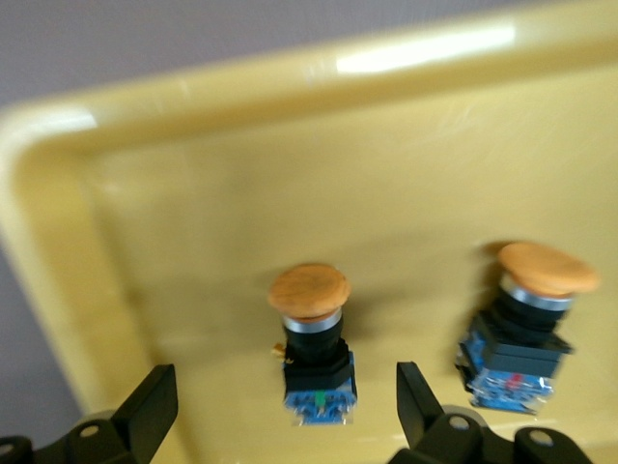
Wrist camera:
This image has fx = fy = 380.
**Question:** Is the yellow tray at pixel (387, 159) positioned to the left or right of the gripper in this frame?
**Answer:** right

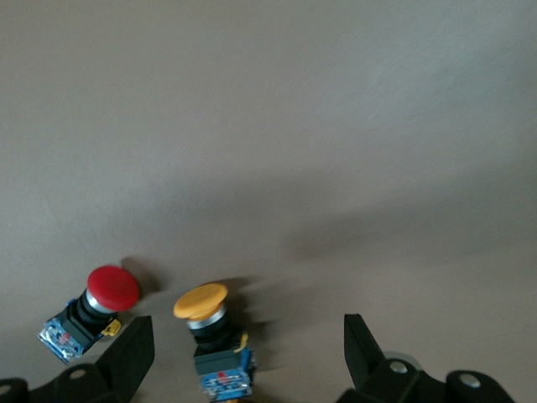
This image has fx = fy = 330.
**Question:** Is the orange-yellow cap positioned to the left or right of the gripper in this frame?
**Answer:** left

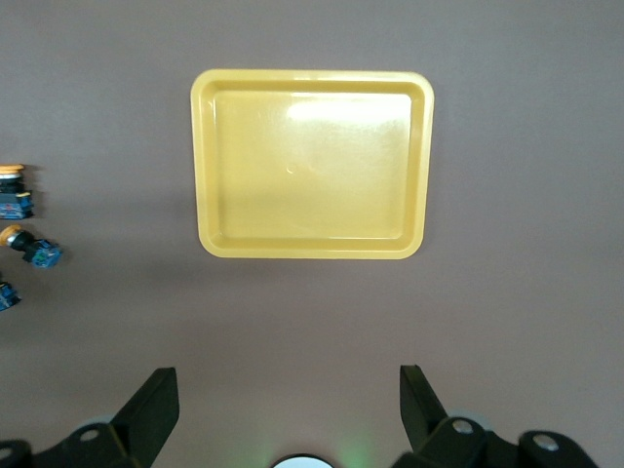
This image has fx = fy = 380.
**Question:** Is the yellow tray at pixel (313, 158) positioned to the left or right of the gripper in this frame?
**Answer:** right

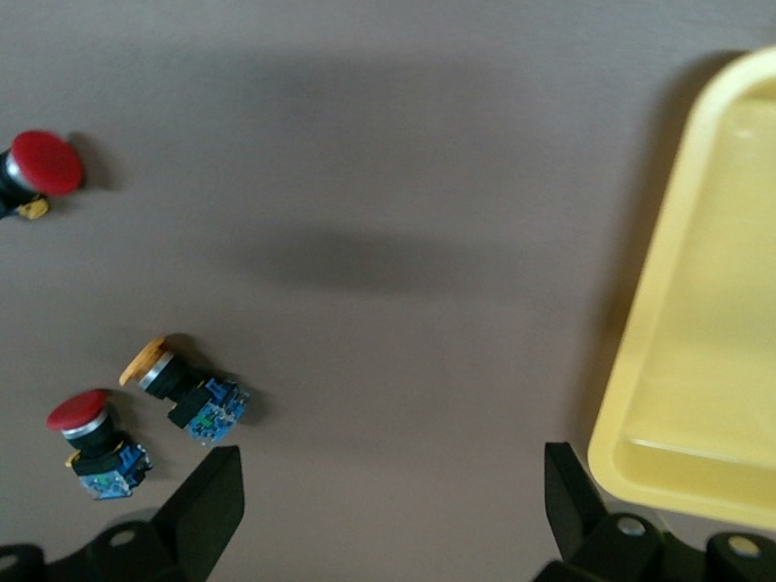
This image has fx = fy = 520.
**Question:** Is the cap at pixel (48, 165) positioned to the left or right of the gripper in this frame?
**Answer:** left

